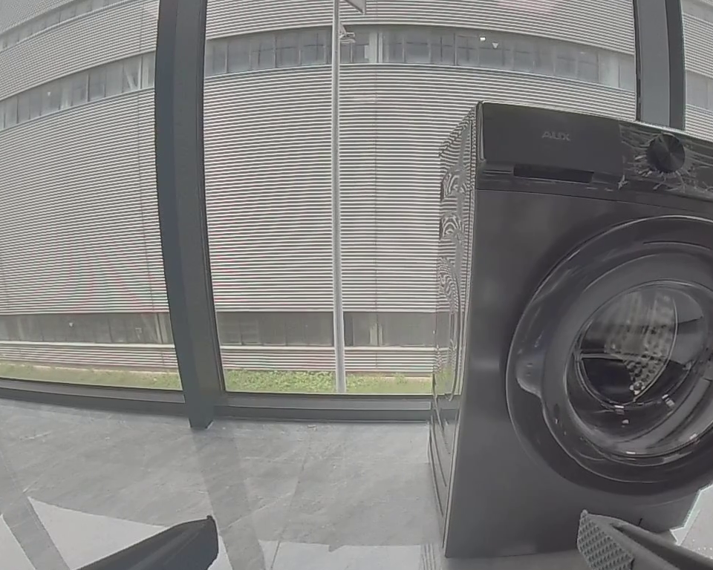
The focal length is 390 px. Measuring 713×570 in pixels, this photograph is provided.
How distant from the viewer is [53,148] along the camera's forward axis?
1180 millimetres

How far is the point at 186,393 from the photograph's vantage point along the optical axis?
3.828 ft

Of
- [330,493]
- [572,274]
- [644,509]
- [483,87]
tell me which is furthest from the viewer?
[483,87]

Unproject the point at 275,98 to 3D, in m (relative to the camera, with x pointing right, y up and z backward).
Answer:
(-0.247, 0.567, -1.118)

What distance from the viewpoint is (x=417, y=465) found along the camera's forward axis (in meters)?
0.987

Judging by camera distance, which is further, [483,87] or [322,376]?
[322,376]

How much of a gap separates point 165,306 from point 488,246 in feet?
3.716

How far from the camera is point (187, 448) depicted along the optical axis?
1079 millimetres

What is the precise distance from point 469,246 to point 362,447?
78.7cm

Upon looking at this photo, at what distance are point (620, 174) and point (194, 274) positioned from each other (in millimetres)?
1105

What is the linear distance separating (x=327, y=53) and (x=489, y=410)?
1071 millimetres

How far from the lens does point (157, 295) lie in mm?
1261

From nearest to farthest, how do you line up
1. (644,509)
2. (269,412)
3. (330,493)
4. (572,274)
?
(572,274) < (644,509) < (330,493) < (269,412)

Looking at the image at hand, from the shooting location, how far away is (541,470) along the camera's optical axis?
58.2 centimetres

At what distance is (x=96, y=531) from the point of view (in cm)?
70.6

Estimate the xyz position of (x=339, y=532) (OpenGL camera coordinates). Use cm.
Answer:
(-4.5, -54.5, -75.0)

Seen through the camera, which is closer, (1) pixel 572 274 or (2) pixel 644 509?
(1) pixel 572 274

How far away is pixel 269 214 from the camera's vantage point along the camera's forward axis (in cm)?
118.9

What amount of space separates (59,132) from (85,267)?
500 mm

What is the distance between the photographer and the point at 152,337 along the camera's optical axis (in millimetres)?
1297

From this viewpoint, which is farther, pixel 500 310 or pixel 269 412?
pixel 269 412

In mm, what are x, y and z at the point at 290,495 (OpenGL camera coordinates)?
(-175, -524, -879)

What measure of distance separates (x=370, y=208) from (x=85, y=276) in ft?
3.467
